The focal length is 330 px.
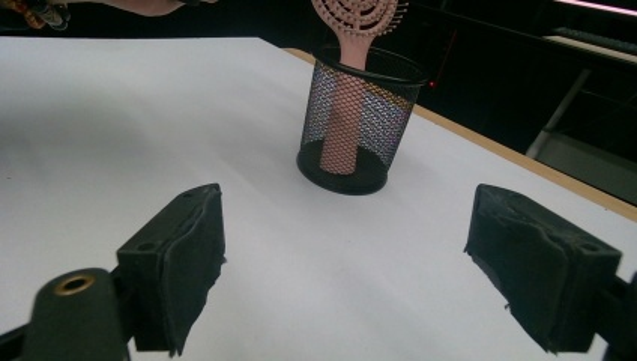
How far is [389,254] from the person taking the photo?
0.218m

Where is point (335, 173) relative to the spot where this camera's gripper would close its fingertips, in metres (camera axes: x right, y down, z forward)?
(0.006, -0.015, 0.149)

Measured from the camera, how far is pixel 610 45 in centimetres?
108.4

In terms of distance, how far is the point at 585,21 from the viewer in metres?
1.225

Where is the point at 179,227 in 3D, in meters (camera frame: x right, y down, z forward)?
(-0.029, 0.010, 0.069)

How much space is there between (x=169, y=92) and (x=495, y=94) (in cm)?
143.7

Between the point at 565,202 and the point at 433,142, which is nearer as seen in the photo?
the point at 565,202

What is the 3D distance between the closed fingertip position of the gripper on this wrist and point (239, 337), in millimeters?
91

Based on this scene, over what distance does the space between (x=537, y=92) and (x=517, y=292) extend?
1665mm

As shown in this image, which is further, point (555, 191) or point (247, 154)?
point (555, 191)

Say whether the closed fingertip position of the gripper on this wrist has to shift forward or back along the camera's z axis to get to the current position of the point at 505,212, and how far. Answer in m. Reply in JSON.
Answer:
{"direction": "back", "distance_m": 0.034}

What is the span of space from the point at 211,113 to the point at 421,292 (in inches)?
10.40

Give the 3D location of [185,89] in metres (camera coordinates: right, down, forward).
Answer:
(-0.152, -0.107, 0.376)

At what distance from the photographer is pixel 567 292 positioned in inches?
2.49

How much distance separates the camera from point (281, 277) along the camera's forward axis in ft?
0.616

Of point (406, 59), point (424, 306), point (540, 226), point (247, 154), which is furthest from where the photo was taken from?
point (247, 154)

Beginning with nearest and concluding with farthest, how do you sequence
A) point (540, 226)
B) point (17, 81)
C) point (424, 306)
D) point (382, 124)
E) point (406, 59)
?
point (540, 226)
point (424, 306)
point (382, 124)
point (406, 59)
point (17, 81)

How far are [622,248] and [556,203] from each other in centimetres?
6.1

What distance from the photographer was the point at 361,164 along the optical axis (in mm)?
256

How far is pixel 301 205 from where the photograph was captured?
24.4 centimetres

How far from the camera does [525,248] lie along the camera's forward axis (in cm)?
7.2

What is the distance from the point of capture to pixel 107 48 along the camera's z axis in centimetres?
43.1

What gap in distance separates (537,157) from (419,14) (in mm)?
841

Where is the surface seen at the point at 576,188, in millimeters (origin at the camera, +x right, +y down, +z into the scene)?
(317, 9, 396)

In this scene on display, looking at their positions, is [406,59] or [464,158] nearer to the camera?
[406,59]

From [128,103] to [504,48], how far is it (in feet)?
4.961

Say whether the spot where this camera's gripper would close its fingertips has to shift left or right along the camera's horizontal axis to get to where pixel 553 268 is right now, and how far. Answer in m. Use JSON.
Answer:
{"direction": "right", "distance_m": 0.039}
